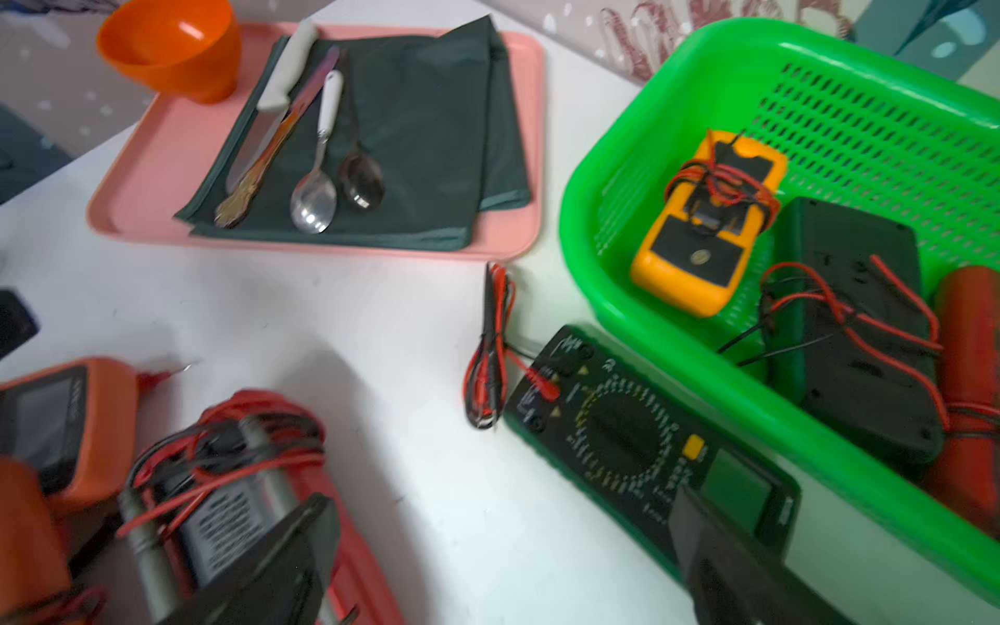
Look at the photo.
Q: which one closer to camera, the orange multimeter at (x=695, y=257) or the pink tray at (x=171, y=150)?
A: the orange multimeter
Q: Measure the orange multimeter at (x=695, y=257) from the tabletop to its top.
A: 5 cm
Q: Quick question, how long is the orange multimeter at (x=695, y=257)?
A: 14 cm
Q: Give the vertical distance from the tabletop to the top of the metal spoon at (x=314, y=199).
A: 2 cm
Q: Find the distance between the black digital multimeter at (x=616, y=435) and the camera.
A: 21 cm
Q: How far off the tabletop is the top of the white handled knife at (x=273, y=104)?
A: 3 cm
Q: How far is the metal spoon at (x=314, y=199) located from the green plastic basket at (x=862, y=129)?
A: 42 cm
